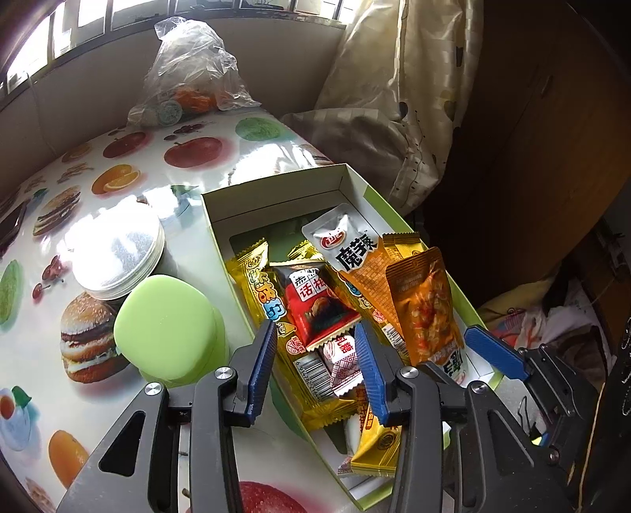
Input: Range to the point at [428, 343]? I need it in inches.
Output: About 5.5 in.
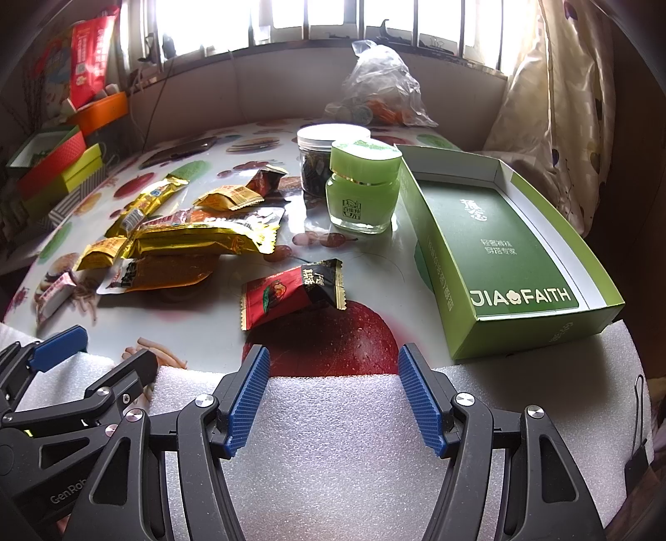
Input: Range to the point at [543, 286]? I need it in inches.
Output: About 5.8 in.
